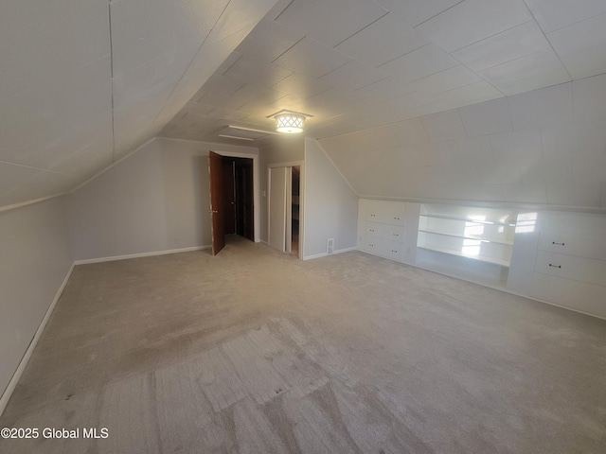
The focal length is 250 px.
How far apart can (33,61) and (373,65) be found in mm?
1765

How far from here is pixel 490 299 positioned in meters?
3.11

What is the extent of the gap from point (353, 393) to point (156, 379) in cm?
139

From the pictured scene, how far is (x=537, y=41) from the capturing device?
1419 millimetres

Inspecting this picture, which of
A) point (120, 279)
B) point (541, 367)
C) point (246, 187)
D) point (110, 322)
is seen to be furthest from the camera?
point (246, 187)

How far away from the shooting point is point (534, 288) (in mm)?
3107

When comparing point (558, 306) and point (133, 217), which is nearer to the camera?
point (558, 306)

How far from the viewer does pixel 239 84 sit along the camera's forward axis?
204 centimetres

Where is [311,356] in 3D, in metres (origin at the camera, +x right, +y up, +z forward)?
(0.07, -1.06, 2.04)

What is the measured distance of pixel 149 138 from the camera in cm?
399

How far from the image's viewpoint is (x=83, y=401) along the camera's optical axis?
1587 millimetres

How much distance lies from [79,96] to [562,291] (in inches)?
176

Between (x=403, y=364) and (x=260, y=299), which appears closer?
(x=403, y=364)

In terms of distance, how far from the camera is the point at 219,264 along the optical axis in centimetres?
424

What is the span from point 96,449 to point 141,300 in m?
1.82

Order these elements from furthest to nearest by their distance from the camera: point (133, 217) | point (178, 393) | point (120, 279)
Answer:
point (133, 217)
point (120, 279)
point (178, 393)

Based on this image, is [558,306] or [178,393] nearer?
[178,393]

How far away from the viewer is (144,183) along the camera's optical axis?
4426 mm

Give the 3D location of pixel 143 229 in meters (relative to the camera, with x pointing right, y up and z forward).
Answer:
(-2.89, -0.04, 4.51)

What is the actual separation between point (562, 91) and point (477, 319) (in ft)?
7.15

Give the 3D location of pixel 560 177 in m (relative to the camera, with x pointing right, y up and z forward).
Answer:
(2.67, 0.52, 2.59)

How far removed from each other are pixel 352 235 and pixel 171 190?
3685 millimetres

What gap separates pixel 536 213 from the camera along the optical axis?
306cm
